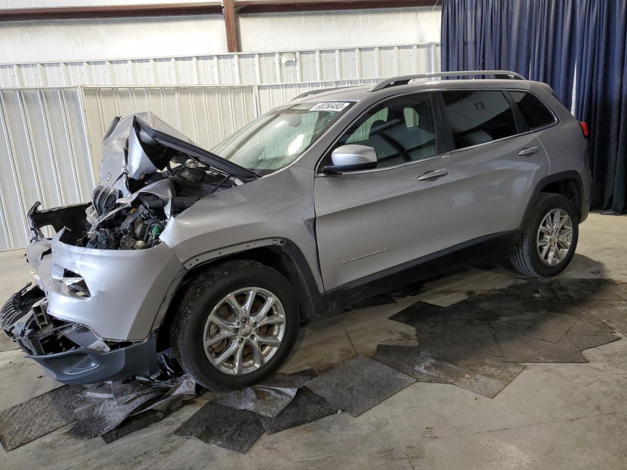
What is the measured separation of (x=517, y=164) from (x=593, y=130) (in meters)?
3.91

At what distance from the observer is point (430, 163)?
3020mm

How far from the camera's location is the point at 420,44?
26.0ft

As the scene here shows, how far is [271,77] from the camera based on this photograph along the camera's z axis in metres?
7.82

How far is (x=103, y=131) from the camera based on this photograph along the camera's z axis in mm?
6535

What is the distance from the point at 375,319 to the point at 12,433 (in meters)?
2.30

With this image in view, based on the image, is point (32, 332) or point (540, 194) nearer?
point (32, 332)

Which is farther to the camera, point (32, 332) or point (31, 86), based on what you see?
point (31, 86)

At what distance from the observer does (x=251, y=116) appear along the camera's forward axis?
7648mm

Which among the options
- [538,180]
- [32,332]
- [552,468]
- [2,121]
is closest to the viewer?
[552,468]

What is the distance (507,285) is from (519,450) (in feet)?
6.72

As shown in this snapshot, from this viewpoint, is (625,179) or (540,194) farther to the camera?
(625,179)

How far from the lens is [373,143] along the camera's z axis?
2928 millimetres

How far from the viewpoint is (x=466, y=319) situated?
327cm

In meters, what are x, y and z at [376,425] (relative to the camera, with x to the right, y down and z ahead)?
(0.31, 0.93, 2.24)

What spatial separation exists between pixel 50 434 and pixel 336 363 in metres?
1.59

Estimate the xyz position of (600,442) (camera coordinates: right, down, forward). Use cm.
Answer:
(126, 91, 201)

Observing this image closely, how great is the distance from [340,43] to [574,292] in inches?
238

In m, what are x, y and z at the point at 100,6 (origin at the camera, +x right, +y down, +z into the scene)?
(-3.50, -3.77, 7.53)

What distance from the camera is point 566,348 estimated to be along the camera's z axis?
9.18 feet

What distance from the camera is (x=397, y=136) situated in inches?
118

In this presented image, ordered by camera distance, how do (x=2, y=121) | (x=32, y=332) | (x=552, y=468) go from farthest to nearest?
(x=2, y=121), (x=32, y=332), (x=552, y=468)

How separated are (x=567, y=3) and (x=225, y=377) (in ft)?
22.3
